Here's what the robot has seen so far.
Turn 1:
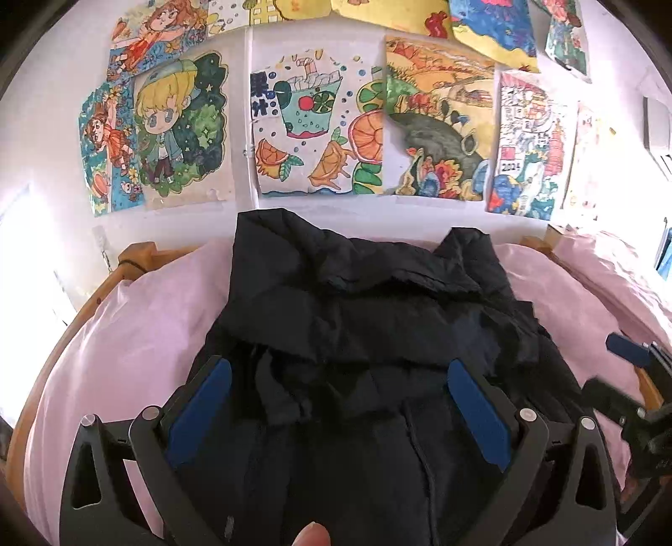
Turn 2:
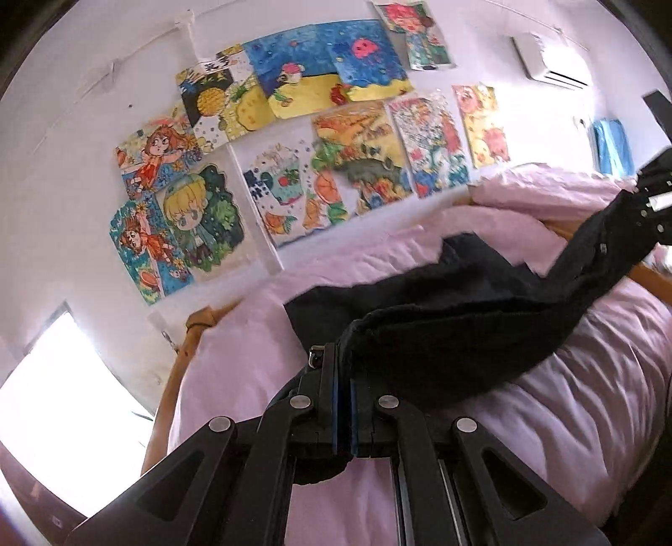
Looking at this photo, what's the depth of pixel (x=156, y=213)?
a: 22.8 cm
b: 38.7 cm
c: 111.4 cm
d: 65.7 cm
d

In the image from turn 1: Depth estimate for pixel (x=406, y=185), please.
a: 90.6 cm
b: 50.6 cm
b

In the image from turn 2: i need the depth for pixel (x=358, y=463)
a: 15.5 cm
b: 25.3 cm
b

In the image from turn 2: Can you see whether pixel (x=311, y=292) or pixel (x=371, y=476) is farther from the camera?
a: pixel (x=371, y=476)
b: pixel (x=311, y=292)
b

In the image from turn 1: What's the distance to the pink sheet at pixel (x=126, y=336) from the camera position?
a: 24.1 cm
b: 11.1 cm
a

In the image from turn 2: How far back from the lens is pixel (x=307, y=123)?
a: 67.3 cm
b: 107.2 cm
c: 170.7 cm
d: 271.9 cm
a

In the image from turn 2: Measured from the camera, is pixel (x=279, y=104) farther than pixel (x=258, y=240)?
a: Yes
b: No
b

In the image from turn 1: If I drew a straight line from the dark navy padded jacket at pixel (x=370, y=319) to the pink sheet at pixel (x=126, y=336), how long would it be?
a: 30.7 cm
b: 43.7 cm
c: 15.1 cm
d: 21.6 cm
a

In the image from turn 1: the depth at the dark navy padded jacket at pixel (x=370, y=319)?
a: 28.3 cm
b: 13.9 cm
a

